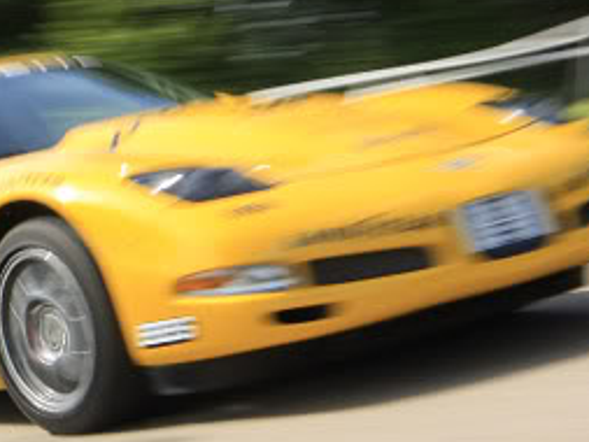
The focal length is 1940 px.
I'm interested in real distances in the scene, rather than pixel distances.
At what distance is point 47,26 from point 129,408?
1371cm

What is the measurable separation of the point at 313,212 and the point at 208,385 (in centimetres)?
56

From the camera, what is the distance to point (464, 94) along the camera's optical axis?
6.35 meters

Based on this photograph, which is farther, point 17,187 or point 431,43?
point 431,43

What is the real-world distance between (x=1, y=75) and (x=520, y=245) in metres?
2.15

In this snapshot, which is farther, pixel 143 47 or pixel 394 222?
pixel 143 47

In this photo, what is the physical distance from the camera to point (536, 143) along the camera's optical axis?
577 cm

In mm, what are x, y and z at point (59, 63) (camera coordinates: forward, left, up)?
(7011, 852, 570)

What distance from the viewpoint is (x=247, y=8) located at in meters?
18.1

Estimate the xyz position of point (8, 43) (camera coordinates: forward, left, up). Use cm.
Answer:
(1918, 284, 177)

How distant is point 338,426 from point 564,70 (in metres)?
8.38

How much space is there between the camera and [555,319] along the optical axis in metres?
6.27

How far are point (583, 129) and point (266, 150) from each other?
106 cm

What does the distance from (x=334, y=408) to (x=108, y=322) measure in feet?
2.21

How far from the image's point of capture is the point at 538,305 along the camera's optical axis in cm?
661

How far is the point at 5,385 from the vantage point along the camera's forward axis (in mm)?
5723

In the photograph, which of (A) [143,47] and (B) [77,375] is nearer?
(B) [77,375]

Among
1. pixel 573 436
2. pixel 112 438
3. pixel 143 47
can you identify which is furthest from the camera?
pixel 143 47

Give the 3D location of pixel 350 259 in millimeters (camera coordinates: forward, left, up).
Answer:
(5245, -150, -103)

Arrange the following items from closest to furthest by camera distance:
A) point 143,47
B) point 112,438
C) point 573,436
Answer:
point 573,436 < point 112,438 < point 143,47

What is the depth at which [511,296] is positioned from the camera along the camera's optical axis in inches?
221

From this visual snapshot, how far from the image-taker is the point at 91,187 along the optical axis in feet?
17.6

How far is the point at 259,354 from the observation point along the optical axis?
5294 mm
